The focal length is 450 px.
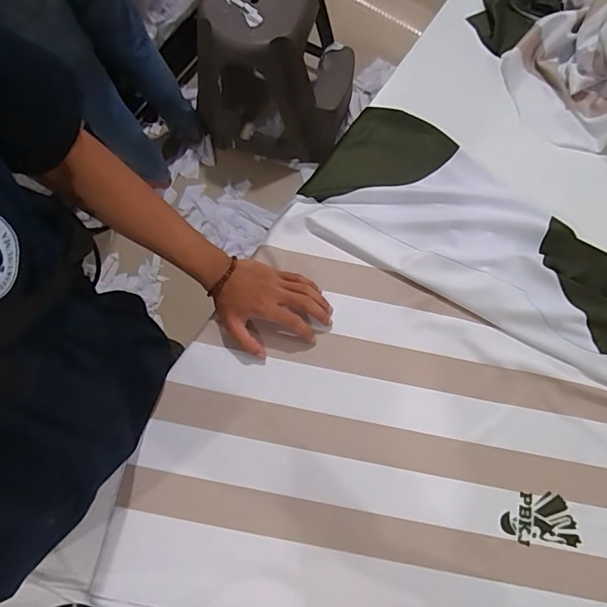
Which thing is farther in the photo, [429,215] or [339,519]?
[429,215]

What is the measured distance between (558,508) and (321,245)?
18.28 inches

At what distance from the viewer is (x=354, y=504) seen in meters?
0.570

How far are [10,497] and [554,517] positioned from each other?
590mm

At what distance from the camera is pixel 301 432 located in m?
0.594

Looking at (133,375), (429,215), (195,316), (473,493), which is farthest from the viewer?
(195,316)

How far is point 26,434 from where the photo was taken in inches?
13.21

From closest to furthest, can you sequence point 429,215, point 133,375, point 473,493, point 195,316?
1. point 133,375
2. point 473,493
3. point 429,215
4. point 195,316

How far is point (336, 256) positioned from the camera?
659 millimetres

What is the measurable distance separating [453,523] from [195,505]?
0.323 meters

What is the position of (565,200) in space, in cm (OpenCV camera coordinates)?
(40.7, -16.0, 69.1)

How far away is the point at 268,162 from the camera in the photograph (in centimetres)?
155.5

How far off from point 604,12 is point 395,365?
25.39 inches

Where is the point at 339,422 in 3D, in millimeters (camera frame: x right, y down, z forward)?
(47, 156, 597)

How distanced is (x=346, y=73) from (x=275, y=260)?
1.206 m

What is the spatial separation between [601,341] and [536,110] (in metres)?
0.386

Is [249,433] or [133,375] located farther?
[249,433]

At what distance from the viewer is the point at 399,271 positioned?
649 mm

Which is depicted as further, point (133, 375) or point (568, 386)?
point (568, 386)

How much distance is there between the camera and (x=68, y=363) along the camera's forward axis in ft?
1.289

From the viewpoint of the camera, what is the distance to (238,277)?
23.71 inches

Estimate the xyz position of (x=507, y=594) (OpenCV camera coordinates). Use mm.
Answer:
(246, 350, 545)

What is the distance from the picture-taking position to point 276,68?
47.97 inches
